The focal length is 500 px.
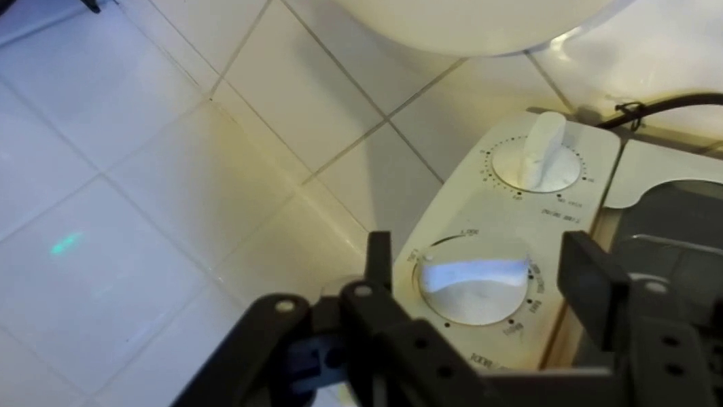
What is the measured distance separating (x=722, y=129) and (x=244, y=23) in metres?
0.309

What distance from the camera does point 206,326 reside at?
0.402 meters

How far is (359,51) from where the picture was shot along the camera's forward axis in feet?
1.074

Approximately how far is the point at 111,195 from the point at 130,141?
47 millimetres

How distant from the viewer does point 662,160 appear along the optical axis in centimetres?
22.6

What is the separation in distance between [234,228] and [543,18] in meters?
0.301

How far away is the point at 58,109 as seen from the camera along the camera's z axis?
38.5 cm

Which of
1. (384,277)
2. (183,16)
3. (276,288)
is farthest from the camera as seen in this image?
(276,288)

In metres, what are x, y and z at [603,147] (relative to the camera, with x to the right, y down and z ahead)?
(0.116, -0.027, 0.234)

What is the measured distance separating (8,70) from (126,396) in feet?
0.818

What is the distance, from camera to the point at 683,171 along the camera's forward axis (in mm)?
220

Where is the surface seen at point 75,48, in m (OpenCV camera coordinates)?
(-0.225, -0.122, 0.405)

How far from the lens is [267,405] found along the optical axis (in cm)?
9.6

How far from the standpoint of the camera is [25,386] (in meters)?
0.333

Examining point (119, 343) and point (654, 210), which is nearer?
point (654, 210)

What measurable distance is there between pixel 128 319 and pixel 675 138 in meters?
0.373

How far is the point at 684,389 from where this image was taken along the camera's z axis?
7.9 centimetres

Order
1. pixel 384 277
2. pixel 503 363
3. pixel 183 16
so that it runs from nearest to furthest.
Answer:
pixel 384 277 → pixel 503 363 → pixel 183 16

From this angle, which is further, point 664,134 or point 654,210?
point 664,134

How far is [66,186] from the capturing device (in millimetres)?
374

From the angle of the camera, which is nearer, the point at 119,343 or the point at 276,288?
the point at 119,343

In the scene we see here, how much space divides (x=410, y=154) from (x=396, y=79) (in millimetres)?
61

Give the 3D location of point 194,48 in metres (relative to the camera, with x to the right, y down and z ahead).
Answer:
(-0.138, -0.128, 0.419)
